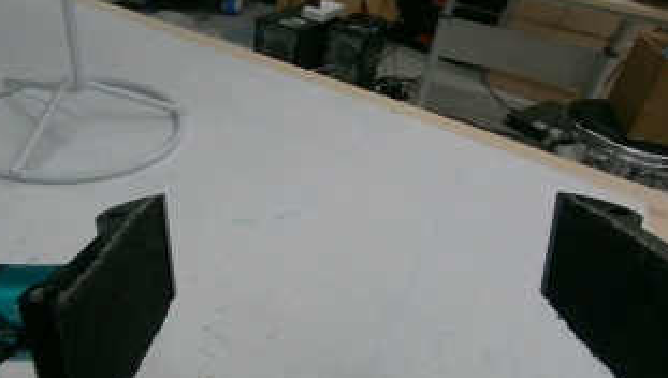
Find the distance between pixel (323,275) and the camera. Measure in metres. Roughly 0.23 m.
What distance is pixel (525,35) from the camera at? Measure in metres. Roughly 1.70 m.
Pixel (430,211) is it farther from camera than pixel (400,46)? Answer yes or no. No.
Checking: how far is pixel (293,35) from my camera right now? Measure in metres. Roughly 1.56 m.
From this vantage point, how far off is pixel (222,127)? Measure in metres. Roughly 0.33 m.
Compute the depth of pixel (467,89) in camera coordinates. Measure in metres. Roughly 2.43 m.
